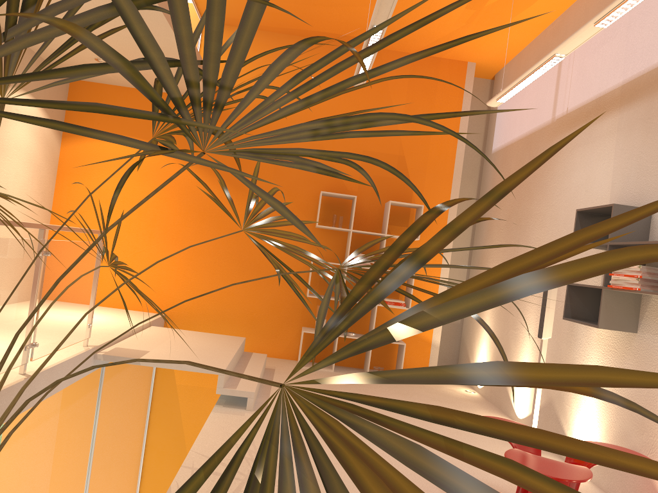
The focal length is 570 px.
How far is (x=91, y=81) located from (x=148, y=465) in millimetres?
4555

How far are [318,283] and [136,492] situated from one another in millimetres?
3220

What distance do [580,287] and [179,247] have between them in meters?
4.45

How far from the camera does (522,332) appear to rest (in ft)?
17.5

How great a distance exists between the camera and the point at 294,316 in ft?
22.2

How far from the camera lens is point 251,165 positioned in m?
6.78

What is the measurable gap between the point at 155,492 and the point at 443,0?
6.23m

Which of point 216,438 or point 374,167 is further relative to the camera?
point 374,167

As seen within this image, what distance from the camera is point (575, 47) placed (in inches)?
144

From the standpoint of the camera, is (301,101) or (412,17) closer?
(301,101)

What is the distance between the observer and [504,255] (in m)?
6.07

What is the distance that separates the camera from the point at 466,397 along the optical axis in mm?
5981

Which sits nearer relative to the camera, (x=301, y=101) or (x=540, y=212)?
(x=301, y=101)

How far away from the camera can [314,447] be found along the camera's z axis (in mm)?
676

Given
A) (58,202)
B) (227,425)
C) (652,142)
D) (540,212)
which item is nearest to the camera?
(652,142)

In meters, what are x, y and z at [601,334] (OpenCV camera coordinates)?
(1.90, 0.61, 3.97)

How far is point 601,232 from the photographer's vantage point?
2.39 ft

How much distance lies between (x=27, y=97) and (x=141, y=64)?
5.68 m

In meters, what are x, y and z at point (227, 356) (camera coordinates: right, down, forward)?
(-0.88, 0.96, 4.97)

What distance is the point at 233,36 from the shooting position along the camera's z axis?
1432mm

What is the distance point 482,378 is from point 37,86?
6452 mm

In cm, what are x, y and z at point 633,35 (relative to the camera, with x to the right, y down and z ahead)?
(218, -151, 407)

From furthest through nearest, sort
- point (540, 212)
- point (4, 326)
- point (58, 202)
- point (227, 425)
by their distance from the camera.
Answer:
point (58, 202)
point (540, 212)
point (227, 425)
point (4, 326)
